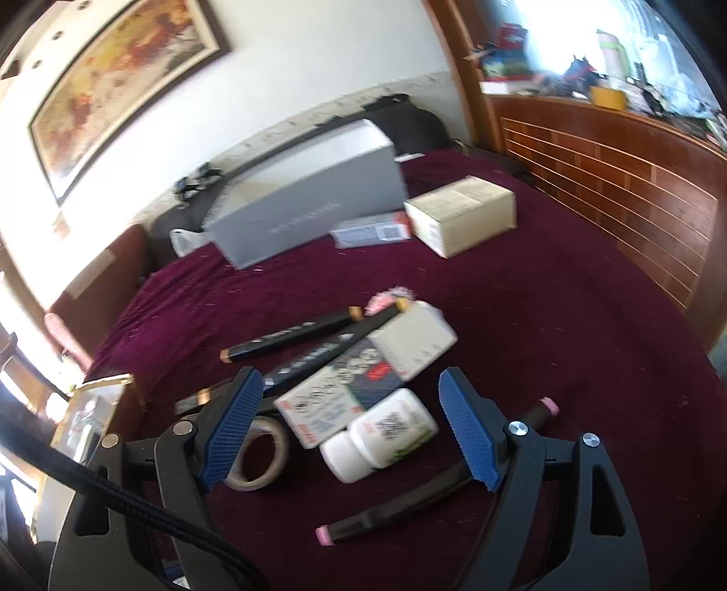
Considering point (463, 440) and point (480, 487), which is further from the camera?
point (480, 487)

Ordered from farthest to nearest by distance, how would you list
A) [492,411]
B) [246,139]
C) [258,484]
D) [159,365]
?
1. [246,139]
2. [159,365]
3. [258,484]
4. [492,411]

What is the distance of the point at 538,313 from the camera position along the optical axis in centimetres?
17.5

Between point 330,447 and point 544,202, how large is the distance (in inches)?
13.52

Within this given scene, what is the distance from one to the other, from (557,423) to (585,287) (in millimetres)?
121

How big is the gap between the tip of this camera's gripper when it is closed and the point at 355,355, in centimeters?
2.9

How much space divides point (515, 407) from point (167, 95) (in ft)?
6.479

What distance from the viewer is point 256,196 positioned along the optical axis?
0.490m

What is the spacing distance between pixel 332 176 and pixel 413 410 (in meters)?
0.289

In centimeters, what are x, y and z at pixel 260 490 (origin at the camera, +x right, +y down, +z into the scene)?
(-5.9, 12.8, 14.8)

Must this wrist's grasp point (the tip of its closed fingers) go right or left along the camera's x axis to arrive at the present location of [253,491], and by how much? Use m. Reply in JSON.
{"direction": "left", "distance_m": 0.066}

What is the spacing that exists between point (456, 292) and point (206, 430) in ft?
0.692

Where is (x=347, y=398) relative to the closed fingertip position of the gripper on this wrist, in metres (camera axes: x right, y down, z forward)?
(-0.002, 0.019, 0.018)

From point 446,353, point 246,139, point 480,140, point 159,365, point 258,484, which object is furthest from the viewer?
point 246,139

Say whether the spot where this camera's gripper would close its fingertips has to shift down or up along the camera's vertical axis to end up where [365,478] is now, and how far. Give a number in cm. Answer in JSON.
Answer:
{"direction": "down", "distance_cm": 6.7}

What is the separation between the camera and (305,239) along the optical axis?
1.283ft

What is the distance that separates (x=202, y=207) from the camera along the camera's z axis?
1.319 m

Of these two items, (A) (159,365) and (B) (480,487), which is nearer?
(B) (480,487)

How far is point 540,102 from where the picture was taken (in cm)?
57.8

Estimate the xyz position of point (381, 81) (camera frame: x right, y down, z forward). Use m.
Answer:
(0.181, -1.228, 1.224)

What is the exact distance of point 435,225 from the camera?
0.808 ft

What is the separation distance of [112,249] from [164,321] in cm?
140.2

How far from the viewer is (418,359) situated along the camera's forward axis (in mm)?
154

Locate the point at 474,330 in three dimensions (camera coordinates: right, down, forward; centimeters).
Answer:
(9.1, 2.4, 19.0)

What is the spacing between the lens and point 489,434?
0.066 metres

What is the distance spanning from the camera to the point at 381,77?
121.2 centimetres

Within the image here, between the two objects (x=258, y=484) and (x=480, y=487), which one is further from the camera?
(x=258, y=484)
